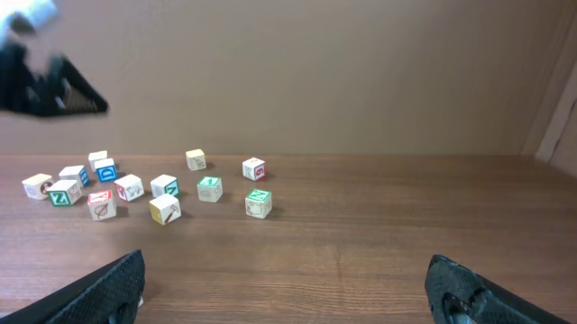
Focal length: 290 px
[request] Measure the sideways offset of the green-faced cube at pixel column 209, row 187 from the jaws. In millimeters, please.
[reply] About 121 mm left.
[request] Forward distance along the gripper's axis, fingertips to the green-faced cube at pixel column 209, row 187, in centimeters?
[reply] The green-faced cube at pixel column 209, row 187 is 32.7 cm ahead.
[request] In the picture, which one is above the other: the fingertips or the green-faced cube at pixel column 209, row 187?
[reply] The green-faced cube at pixel column 209, row 187 appears above the fingertips in the picture.
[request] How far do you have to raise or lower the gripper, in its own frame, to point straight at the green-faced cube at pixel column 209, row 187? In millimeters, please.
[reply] The gripper should go 156 mm down.
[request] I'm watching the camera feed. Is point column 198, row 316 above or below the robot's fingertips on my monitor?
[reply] Point column 198, row 316 appears below the robot's fingertips in the image.
